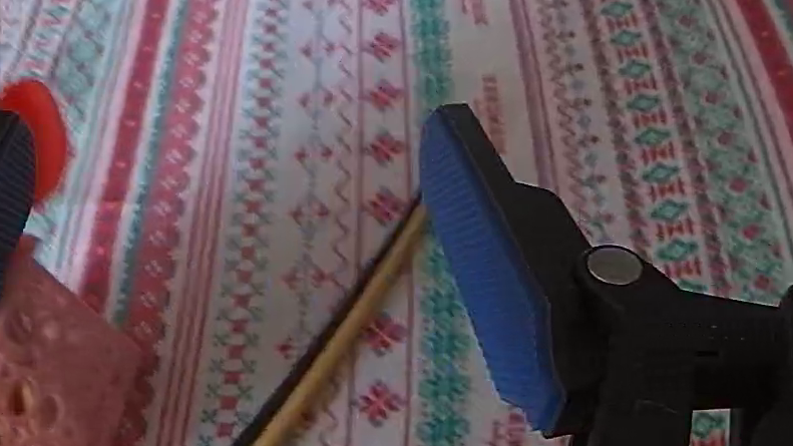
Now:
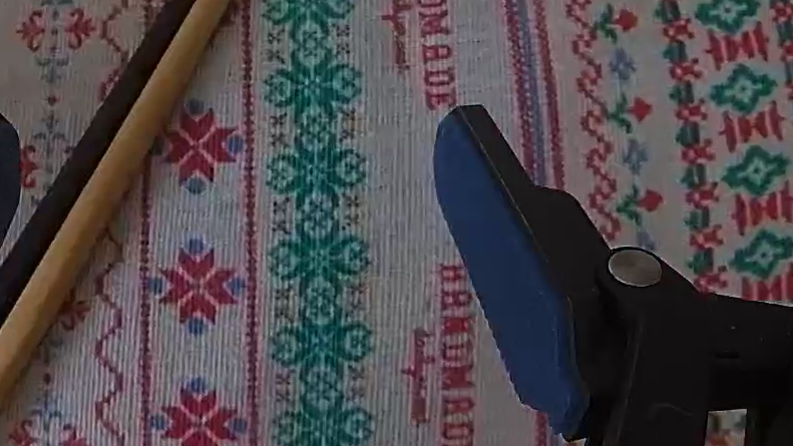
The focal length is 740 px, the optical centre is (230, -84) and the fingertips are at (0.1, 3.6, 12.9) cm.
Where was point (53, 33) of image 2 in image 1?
[304, 280]
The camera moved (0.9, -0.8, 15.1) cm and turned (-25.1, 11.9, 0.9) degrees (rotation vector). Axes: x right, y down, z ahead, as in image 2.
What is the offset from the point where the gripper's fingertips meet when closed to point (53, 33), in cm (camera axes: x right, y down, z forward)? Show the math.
Same point in image 1: (304, 280)
Lens distortion: too large to triangulate
Estimated depth ≈ 15.9 cm
Right of the camera = (x - centre x) × depth / focal length = (53 - 230) × 15.9 / 740 = -3.8 cm
Down from the camera = (y - centre y) × depth / focal length = (33 - (-84)) × 15.9 / 740 = 2.5 cm
Offset = (right, down, depth) - fingertips = (-3.8, 2.5, 15.9) - (0.1, 3.6, 12.9) = (-3.9, -1.1, 3.0) cm
Would the fingertips close on that exact spot? no
